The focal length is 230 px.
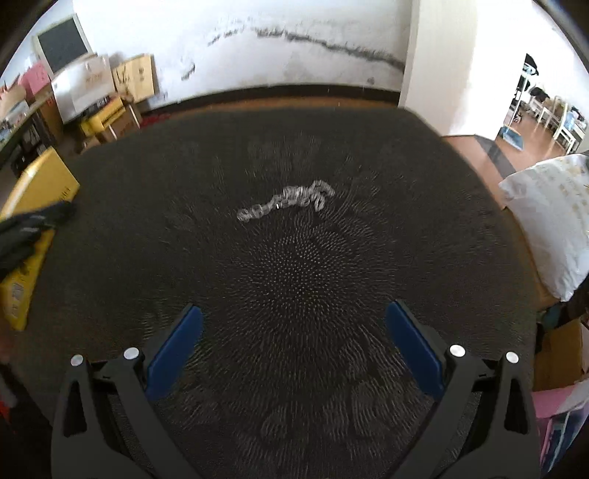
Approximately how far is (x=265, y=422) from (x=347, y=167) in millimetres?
246

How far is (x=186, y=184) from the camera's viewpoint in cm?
23.4

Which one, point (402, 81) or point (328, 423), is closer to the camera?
point (328, 423)

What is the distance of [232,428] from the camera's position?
11.1 cm

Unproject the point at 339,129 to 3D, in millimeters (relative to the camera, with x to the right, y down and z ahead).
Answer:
(59, -151, 276)

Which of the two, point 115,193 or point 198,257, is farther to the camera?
point 115,193

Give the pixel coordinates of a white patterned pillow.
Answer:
[552,214]

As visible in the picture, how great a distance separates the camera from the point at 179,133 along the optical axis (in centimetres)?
30.6

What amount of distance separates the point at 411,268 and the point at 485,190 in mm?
186

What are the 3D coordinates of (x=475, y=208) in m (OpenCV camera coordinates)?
(0.206, -0.038, 0.197)

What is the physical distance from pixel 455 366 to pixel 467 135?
1684 millimetres

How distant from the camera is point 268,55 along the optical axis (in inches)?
40.79

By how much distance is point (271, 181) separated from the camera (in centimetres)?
22.6

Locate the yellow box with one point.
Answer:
(41, 188)

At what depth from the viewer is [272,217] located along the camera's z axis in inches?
7.93

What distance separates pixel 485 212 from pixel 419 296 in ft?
0.502

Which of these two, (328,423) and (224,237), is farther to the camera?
(224,237)

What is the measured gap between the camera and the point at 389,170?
0.230 meters

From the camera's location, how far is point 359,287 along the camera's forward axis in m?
0.163
